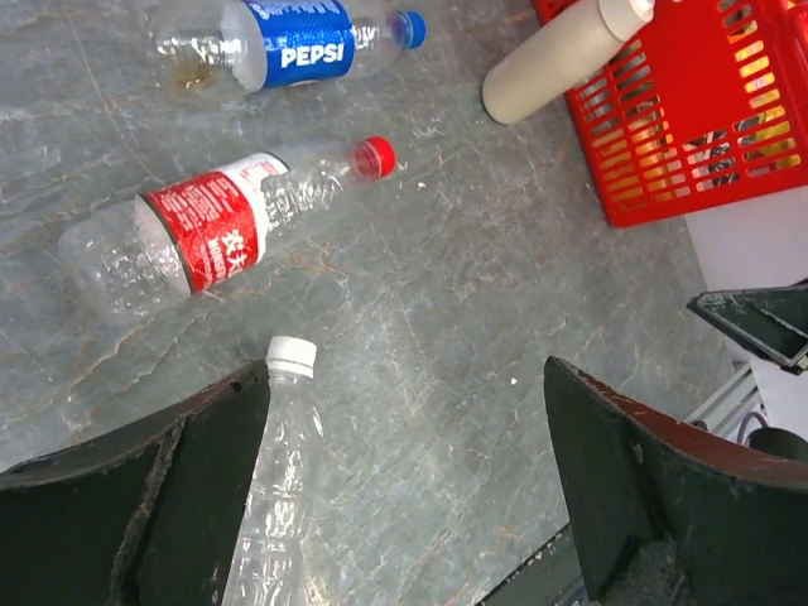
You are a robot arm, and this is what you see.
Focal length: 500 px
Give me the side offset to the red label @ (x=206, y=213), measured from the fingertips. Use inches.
It's 4.4 in left.

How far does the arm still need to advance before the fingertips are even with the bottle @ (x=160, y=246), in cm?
The bottle @ (x=160, y=246) is 10.9 cm ahead.

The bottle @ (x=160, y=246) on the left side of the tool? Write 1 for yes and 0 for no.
1

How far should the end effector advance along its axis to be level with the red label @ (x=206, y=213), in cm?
Roughly 13.4 cm ahead of the tips.

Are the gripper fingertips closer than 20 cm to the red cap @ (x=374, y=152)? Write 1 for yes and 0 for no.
0

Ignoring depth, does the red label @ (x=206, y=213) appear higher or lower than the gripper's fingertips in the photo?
In the photo, the red label @ (x=206, y=213) appears higher than the gripper's fingertips.

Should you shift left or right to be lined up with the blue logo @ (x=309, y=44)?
My answer: left.

